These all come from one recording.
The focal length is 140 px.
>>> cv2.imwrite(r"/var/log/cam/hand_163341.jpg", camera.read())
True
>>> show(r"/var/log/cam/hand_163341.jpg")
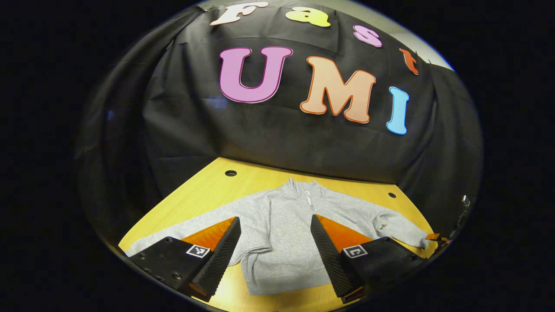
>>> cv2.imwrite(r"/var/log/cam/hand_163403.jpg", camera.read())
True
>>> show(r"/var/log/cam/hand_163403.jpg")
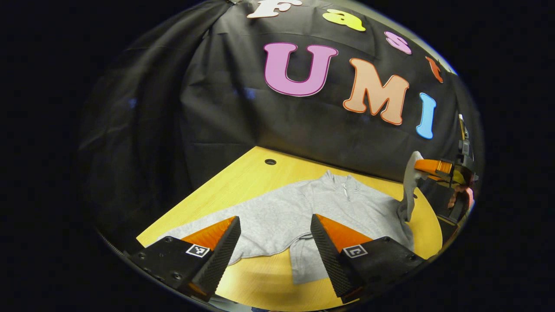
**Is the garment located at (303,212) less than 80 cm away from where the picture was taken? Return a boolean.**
true

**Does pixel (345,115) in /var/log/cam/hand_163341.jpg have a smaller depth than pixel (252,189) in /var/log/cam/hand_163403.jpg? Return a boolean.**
false

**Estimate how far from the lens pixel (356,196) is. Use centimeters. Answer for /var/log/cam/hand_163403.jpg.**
44.6 cm

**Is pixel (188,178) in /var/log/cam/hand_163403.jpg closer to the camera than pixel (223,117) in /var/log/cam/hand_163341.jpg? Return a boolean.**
false

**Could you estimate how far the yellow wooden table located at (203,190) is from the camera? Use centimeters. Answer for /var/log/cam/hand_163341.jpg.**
42.1 cm

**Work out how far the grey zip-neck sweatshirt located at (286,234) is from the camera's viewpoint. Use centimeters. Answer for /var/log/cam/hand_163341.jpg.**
31.3 cm

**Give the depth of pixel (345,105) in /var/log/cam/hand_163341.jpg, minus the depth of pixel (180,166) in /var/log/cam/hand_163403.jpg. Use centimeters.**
-14.4 cm

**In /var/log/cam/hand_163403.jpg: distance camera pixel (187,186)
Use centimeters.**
71.5 cm

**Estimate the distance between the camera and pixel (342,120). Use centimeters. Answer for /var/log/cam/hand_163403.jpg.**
54.0 cm

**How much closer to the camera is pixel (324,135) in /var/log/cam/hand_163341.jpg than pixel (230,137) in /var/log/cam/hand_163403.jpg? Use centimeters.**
11.7 cm

